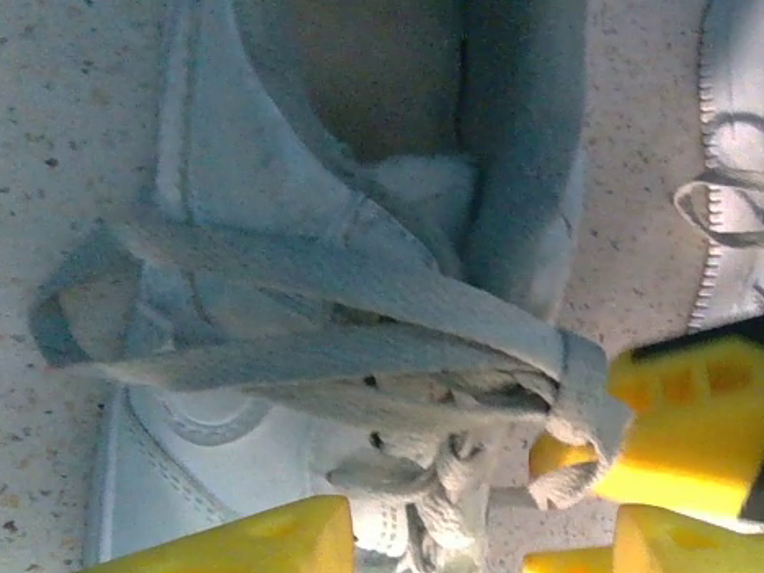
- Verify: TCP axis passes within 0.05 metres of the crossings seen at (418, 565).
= Yes
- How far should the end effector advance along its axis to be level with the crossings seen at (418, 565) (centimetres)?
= 1.8
